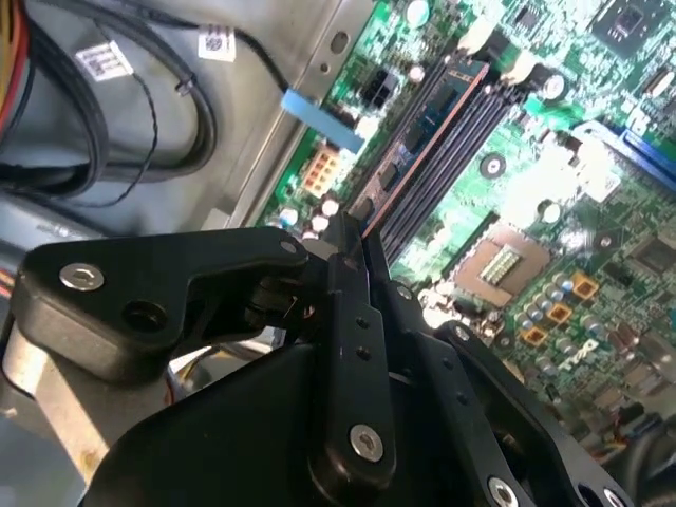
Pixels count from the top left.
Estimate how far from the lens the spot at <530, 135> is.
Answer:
7.2 inches
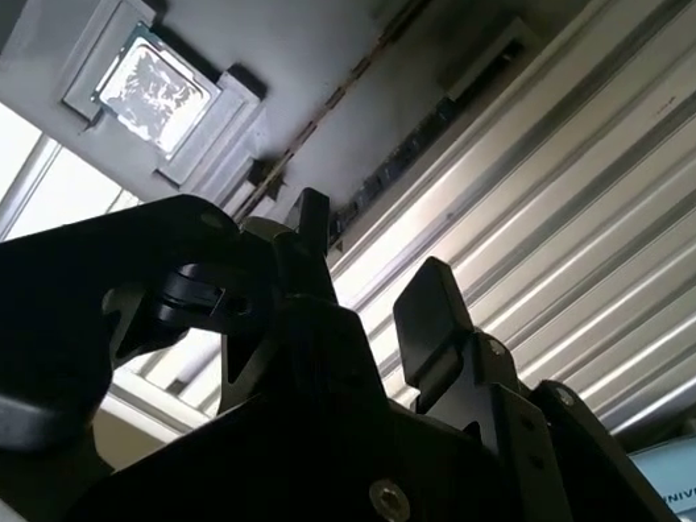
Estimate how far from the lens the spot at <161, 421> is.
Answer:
12.1 inches
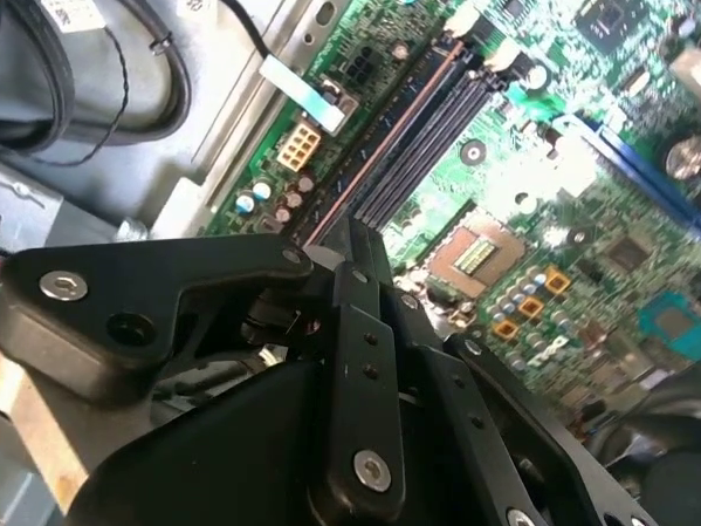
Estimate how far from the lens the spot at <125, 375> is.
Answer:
2.5 inches
